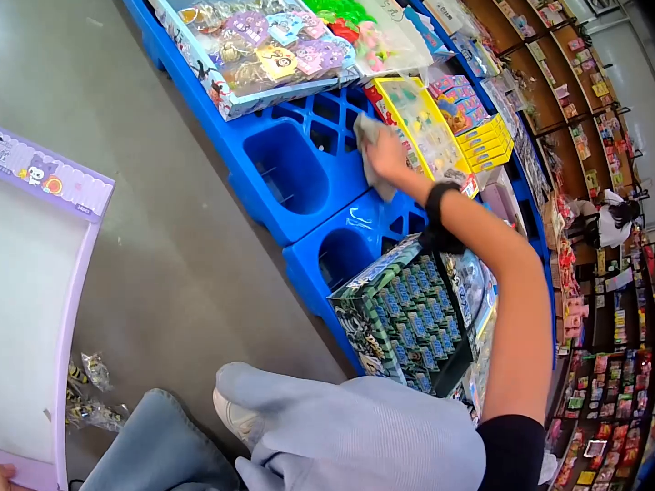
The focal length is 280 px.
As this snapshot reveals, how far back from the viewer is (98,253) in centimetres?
34.0

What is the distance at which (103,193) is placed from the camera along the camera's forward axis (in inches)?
7.40

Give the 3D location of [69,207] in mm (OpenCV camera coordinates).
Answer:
(-218, -33, 161)

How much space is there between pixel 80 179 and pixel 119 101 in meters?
0.356

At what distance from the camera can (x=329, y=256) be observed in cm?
52.1

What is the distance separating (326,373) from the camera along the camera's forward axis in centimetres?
51.5

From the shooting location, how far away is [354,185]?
0.451m

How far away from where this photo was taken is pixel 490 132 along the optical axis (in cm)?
58.9

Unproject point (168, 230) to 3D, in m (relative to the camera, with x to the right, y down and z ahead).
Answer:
(-0.260, -0.024, 0.406)

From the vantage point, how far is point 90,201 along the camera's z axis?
0.584ft

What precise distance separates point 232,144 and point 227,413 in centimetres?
41.0

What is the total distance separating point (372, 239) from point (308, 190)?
135 millimetres

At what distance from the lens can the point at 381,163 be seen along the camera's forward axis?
0.401 metres

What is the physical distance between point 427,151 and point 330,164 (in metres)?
0.269

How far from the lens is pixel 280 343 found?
1.570 ft

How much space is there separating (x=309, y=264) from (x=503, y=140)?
0.656 metres

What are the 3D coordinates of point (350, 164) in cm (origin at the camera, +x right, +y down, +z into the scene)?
(4.1, -13.6, 45.6)
